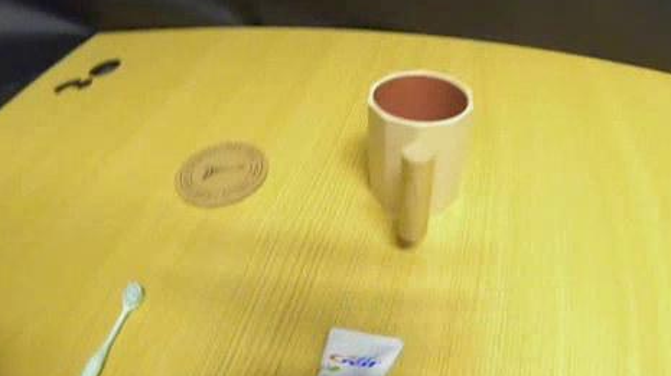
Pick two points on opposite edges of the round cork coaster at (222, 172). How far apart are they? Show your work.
True size ≈ 9.3 cm
Opposite edges: (177, 193), (263, 155)
Apparent size = √((263 − 177)² + (193 − 155)²) = 94 px
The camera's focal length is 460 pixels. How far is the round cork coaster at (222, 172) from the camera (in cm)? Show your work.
Depth = focal length × true size / apparent size = 460 × 9.3 / 94 = 45.5 cm
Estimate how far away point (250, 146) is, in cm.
46.3
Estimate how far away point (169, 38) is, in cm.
72.6
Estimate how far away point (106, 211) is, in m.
0.405
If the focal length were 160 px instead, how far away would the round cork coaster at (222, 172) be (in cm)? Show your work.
Depth = focal length × true size / apparent size = 160 × 9.3 / 94 = 15.8 cm
